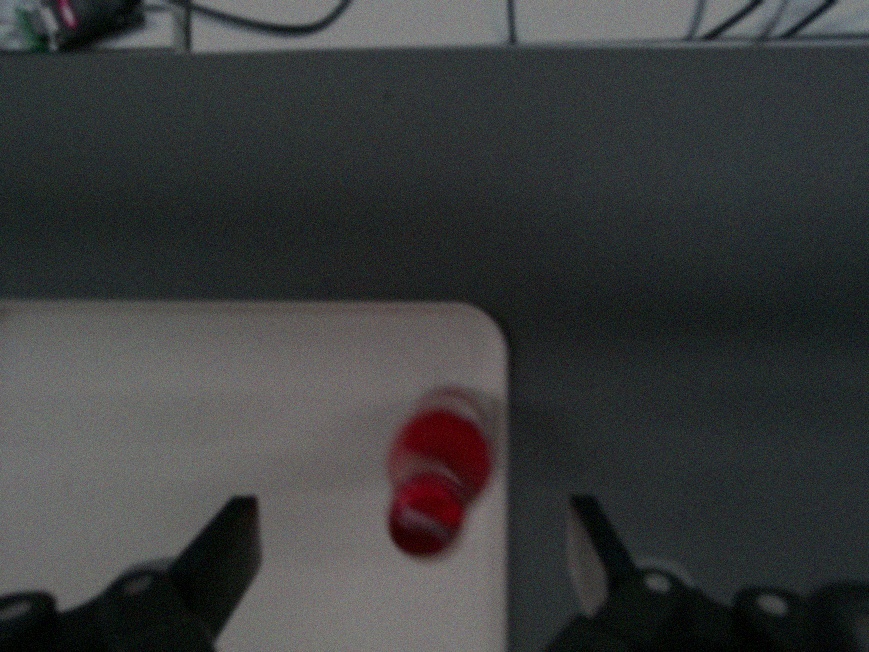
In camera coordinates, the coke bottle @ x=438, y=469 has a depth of 205 mm.
